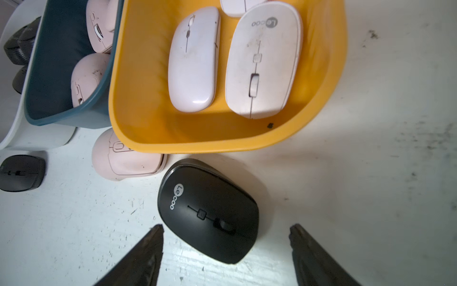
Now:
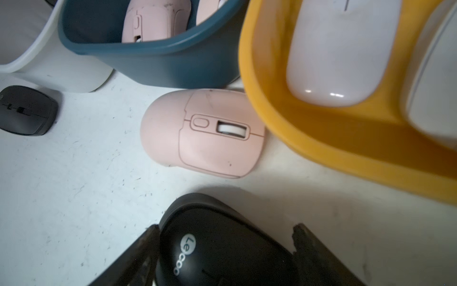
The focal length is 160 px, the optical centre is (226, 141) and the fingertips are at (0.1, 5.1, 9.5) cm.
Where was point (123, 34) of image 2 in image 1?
[72, 100]
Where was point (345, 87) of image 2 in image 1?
[198, 96]
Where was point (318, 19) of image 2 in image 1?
[175, 60]
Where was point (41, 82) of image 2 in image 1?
[27, 148]
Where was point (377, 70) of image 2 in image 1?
[209, 82]
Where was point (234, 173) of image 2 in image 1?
[148, 171]
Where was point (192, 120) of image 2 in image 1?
[113, 146]
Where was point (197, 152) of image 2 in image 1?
[122, 165]
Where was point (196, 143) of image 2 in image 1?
[120, 160]
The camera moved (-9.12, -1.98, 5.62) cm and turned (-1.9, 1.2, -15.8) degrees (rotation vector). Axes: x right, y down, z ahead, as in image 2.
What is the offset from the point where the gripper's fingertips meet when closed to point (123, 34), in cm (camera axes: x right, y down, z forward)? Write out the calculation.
Same point in image 1: (72, 100)
Lens distortion: small
Corrected for the turn = (72, 100) rotated by (1.9, -1.2, 15.8) degrees = (82, 51)
Parallax in x = 82 - 123 = -41 px
Pixels from centre = 82 - 226 = -144 px
Depth = (focal length · move right - pixels from centre · move ahead) / parallax = (160 · (-9.12) - (-144) · 5.62) / (-41) = (-1459.2 - (-809.28)) / (-41) = -649.92 / (-41) = 15.9 cm
Right of the camera ≈ -10.3 cm
Down from the camera ≈ -9.9 cm
Offset = (right, down, depth) - fingertips = (-10.3, -9.9, 15.9) - (0.1, 5.1, 9.5) = (-10.4, -15.0, 6.4) cm
If I closed now, would that point be between the fingertips? no
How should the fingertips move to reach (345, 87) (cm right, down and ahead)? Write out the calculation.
Same point in image 1: (198, 96)
Lens distortion: small
Corrected for the turn = (198, 96) rotated by (1.9, -1.2, 15.8) degrees = (209, 84)
Parallax in x = 209 - 345 = -136 px
Pixels from centre = 209 - 226 = -17 px
Depth = (focal length · move right - pixels from centre · move ahead) / parallax = (160 · (-9.12) - (-17) · 5.62) / (-136) = (-1459.2 - (-95.54)) / (-136) = -1363.66 / (-136) = 10.0 cm
Right of the camera ≈ 7.4 cm
Down from the camera ≈ -3.2 cm
Offset = (right, down, depth) - fingertips = (7.4, -3.2, 10.0) - (0.1, 5.1, 9.5) = (7.3, -8.3, 0.5) cm
If I closed now, would that point be between the fingertips? no
